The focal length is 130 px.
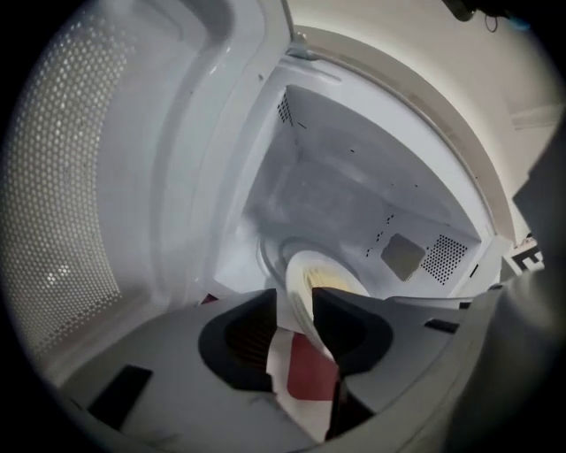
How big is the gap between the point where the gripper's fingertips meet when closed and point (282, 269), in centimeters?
6.7

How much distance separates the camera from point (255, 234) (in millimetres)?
214

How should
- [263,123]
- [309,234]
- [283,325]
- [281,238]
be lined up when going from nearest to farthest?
[263,123]
[283,325]
[281,238]
[309,234]

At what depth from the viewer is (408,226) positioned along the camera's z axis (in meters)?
0.237

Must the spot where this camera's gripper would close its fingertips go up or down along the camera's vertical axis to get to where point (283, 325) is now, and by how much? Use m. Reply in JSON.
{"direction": "down", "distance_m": 0.059}

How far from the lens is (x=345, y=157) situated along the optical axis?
8.23 inches

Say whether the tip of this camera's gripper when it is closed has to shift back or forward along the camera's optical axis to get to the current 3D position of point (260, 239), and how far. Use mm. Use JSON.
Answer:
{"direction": "forward", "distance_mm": 102}

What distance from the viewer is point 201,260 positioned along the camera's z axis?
0.089 meters

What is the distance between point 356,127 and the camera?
0.085 metres

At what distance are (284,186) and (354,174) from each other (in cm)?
16.1

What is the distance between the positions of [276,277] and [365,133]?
0.172 meters

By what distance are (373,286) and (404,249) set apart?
10.0 cm

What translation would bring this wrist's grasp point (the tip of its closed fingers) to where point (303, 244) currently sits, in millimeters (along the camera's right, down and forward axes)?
(17, -10, 163)

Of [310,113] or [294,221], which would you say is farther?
[294,221]

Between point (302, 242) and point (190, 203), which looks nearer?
point (190, 203)

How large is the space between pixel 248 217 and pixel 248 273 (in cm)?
10.3

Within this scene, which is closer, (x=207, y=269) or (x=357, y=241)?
(x=207, y=269)

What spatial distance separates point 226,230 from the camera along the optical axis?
103 millimetres

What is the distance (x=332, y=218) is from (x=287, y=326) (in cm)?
27.8

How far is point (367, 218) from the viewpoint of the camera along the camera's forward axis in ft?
1.101

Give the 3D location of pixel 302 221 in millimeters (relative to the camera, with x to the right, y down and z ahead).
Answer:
(30, -6, 353)

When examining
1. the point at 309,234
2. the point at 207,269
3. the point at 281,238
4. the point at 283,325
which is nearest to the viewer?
the point at 207,269

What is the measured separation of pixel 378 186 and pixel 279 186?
0.719 feet

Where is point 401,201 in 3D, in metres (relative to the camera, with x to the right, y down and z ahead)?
(0.239, -0.049, 0.244)

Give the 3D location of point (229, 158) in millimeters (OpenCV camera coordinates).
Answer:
(-36, -38, 69)

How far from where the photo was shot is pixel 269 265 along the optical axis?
168mm

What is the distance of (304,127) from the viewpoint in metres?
0.134
